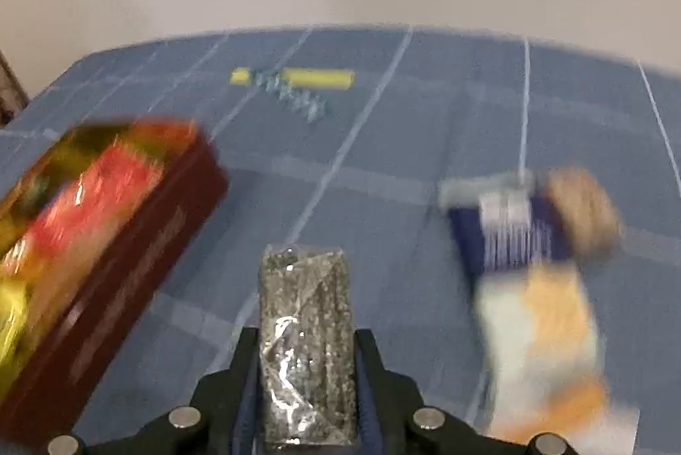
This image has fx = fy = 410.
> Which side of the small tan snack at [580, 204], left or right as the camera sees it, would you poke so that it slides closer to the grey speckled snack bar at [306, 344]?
right
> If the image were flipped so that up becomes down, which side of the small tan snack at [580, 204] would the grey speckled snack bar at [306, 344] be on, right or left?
left
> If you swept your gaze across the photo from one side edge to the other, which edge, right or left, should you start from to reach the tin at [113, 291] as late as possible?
right
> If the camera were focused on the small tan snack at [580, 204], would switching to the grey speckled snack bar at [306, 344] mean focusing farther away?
no
